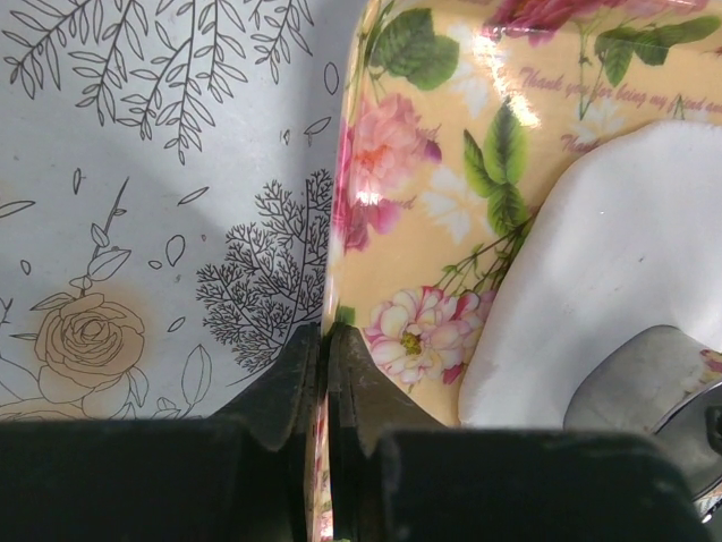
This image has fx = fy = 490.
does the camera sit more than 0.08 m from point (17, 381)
yes

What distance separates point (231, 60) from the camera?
approximately 11.4 cm

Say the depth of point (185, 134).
approximately 11.6 cm

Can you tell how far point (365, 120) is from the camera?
approximately 12.7 cm

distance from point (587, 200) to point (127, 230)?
approximately 13.3 cm

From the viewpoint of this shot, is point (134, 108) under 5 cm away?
no

